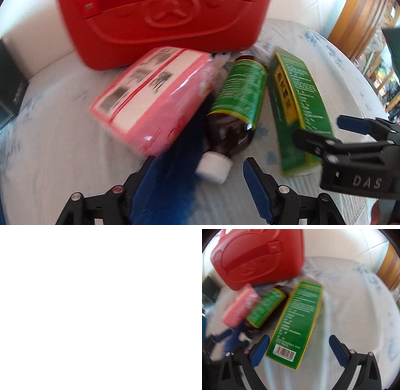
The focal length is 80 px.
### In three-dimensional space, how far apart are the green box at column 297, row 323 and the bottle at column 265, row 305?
7.2 centimetres

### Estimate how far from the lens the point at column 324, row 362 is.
12.3 centimetres

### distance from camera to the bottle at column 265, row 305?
13.4 centimetres

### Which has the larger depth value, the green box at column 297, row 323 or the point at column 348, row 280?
the point at column 348, row 280

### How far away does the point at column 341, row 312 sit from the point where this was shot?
16.5 centimetres

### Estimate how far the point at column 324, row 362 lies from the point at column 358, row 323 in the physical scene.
12.5 centimetres

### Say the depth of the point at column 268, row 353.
9.4 centimetres

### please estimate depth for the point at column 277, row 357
9.2 centimetres

